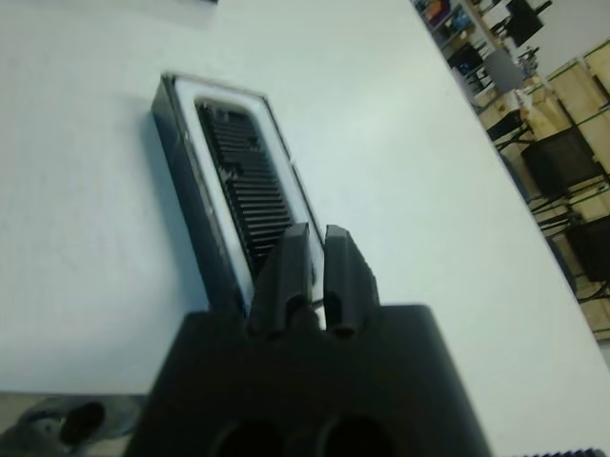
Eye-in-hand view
Relative to the camera, is the point at [577, 268] farther off than the box at [181, 151]? Reply YES or NO.
Answer:
YES
what is distance of the point at [178, 49] to the camera
I need it in m.
Answer:
0.155 m
Estimate the distance that separates the point at [213, 299] and the box at [181, 151]. I need it in m.
Answer:
0.059 m
Compute the depth of the point at [213, 299] in camera coordinates. I need it in m.
Answer:
0.108 m
Tell me how far into the scene the point at [300, 28] sits, measured from the camera. I need it in m.
Answer:
0.255 m
Tell me how far into the scene the point at [92, 208] sits, measured from the camera. I need it in m.
Answer:
0.099 m
I need to know if the point at [380, 114] is closer than 0.1 m to the camera. Reply YES or NO.
Answer:
NO
Find the distance between the point at [180, 42] and the camera. I need it in m.
Answer:
0.158 m
